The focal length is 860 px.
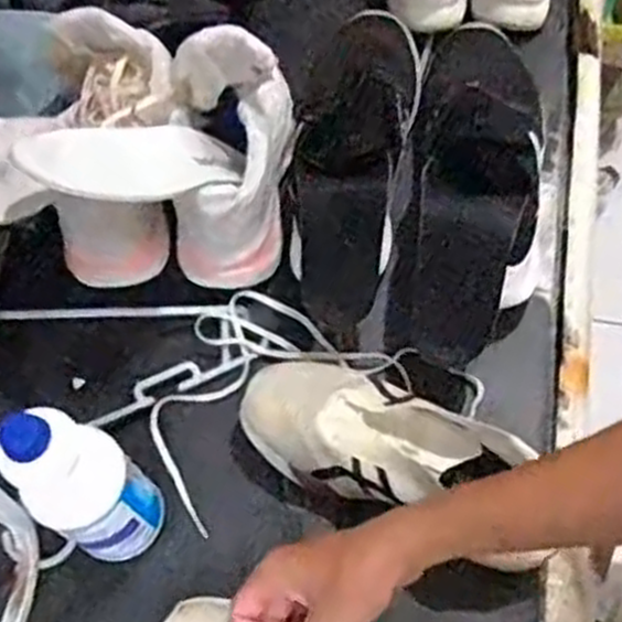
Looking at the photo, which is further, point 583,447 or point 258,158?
point 258,158

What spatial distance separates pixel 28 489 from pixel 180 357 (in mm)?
193

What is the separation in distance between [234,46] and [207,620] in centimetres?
42.8

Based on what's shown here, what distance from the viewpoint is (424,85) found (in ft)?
2.553

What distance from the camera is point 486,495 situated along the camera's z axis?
1.592ft

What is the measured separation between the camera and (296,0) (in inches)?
34.90

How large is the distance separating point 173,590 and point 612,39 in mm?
1446

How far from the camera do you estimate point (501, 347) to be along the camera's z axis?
705mm

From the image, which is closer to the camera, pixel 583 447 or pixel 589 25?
pixel 583 447

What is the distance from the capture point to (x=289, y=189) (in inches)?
28.06

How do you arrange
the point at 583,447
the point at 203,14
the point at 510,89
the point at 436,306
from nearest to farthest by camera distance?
the point at 583,447 < the point at 436,306 < the point at 510,89 < the point at 203,14

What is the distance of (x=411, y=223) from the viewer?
0.695m

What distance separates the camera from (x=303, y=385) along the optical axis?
2.119 ft

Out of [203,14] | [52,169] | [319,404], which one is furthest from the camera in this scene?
[203,14]

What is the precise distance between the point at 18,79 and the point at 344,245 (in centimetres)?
33.1

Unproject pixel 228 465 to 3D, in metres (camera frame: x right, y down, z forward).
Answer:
(-0.065, 0.123, 0.685)

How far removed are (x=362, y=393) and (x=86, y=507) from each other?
0.699 ft

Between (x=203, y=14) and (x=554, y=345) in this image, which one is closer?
(x=554, y=345)

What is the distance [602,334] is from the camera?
4.798ft

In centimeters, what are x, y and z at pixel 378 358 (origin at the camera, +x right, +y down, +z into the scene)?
(5.7, 4.0, 71.4)

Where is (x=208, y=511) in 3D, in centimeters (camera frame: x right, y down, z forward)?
(-8.0, 15.6, 67.3)

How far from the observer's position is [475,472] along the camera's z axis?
2.067 feet

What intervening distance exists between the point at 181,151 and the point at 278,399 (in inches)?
8.52
